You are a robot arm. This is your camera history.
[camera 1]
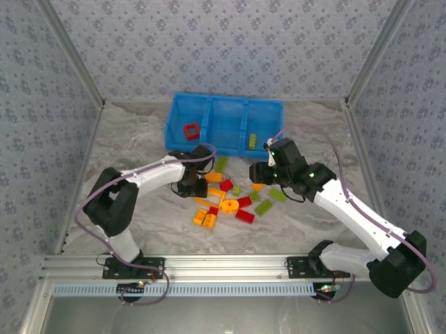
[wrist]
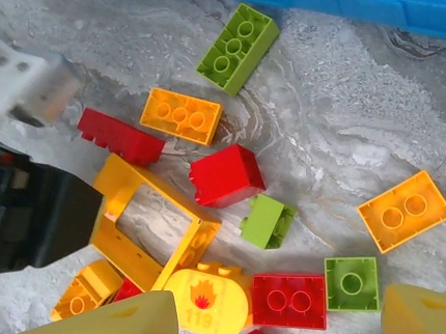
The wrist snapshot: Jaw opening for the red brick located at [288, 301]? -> 32 millimeters.
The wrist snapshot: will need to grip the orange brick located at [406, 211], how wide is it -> 32 millimeters.
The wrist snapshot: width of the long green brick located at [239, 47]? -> 38 millimeters.
